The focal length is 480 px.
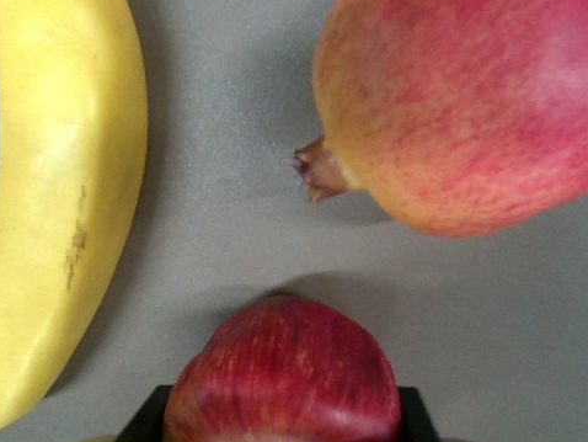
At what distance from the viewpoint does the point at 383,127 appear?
0.319ft

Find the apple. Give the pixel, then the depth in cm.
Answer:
[282, 415], 11.4 cm

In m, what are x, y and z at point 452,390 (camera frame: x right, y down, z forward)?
(0.061, 0.065, 0.177)

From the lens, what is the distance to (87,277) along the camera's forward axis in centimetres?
15.0

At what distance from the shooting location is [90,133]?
0.134 m

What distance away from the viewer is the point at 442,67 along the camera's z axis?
0.288 ft

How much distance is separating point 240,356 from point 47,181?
0.237 feet

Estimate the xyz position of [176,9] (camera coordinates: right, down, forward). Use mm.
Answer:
(-38, -69, 160)

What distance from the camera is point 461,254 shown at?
166mm

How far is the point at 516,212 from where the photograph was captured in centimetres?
9.9

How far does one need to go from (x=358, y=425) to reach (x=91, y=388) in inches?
5.03

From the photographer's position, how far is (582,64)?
84 millimetres

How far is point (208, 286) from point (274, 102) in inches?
2.79

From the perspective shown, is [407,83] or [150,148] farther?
[150,148]

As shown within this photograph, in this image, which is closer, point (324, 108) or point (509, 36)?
point (509, 36)

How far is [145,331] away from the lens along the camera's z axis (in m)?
0.186

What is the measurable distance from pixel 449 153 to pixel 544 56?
0.076ft

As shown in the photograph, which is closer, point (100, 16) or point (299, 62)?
point (100, 16)
